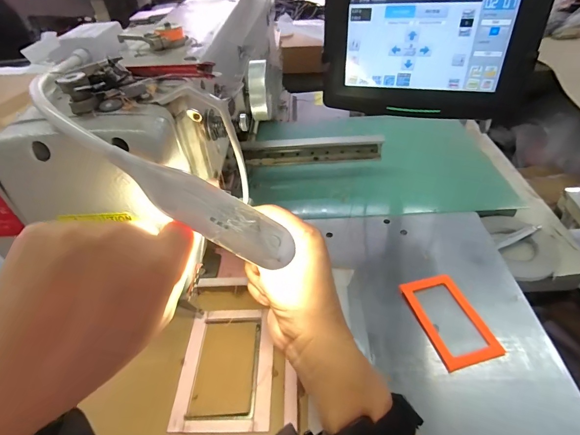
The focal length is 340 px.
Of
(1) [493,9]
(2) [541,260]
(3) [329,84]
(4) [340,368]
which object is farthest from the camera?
(2) [541,260]

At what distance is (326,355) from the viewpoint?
0.741 ft

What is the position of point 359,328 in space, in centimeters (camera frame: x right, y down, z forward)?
(7.6, 12.1, 37.2)

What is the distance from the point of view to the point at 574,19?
111.7cm

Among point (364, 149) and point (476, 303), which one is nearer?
point (476, 303)

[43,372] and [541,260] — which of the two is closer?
[43,372]

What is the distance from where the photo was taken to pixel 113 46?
32.5cm

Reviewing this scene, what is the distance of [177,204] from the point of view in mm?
196

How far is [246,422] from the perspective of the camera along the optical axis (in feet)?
1.030

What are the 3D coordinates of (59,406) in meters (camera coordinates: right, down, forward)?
(-0.106, 0.086, 0.158)

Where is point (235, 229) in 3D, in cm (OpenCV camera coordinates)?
(-3.2, 0.7, 20.2)

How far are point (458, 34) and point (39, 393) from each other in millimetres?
417

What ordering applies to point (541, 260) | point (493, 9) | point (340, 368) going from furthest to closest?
point (541, 260) → point (493, 9) → point (340, 368)

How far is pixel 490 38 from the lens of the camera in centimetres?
32.6

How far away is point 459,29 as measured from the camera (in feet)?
1.086

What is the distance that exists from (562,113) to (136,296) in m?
1.225

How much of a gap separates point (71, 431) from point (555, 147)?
3.988ft

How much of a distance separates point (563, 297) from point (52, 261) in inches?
35.86

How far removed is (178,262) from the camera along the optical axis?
183 mm

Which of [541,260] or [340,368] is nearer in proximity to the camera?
[340,368]

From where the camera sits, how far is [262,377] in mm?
342

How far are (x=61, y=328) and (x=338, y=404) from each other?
164mm

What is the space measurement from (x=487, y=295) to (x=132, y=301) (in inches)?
15.30
